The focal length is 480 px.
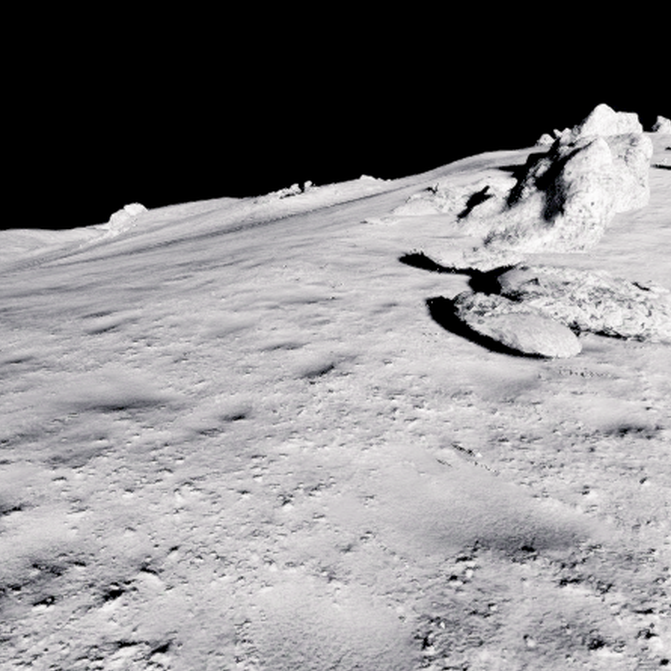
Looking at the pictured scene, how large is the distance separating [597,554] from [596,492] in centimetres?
77

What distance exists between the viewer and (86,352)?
6.93 m

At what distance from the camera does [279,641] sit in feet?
8.05

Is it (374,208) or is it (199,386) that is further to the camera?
(374,208)

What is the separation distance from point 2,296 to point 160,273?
406 centimetres

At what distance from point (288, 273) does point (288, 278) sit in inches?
11.1

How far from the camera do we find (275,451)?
4212 mm

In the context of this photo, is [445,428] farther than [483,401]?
No

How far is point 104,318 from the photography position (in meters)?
8.37

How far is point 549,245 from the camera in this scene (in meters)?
12.2

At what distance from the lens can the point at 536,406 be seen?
526 cm

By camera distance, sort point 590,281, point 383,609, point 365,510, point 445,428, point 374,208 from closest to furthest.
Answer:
point 383,609 → point 365,510 → point 445,428 → point 590,281 → point 374,208

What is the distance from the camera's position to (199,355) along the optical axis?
6618 millimetres

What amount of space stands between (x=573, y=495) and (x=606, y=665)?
4.99ft

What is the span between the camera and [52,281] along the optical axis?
13.6 meters

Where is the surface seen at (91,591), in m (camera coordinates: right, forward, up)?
(-1.46, 2.68, -1.53)

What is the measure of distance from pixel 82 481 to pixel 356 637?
8.31 feet

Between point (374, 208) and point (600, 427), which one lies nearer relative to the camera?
point (600, 427)

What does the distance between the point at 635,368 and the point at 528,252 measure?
641 centimetres

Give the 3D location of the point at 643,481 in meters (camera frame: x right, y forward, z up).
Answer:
(2.54, 4.05, -1.23)

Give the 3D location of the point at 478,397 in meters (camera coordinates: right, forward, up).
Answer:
(1.57, 5.39, -0.70)

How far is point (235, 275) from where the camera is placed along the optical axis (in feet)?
34.5

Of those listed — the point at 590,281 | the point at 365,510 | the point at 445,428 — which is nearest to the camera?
the point at 365,510
